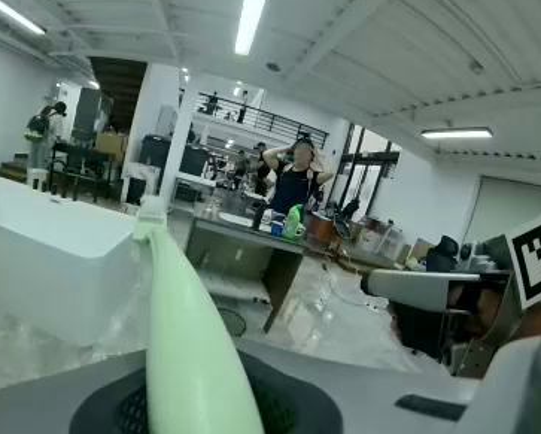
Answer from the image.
1. Straight-line distance, pixel column 45, row 102 to the bathtub at column 20, row 251 (meters)?
distance from pixel column 45, row 102 to the bathtub at column 20, row 251 is roughly 5.34 m
2. Straight-line distance, pixel column 42, row 224 to pixel column 319, row 270 (meters)?
distance from pixel column 42, row 224 to pixel column 319, row 270 is roughly 3.63 m
3. Straight-line distance, pixel column 24, row 88 to pixel column 114, row 157 (meters)?
distance from pixel column 24, row 88 to pixel column 114, row 157 is roughly 2.74 m
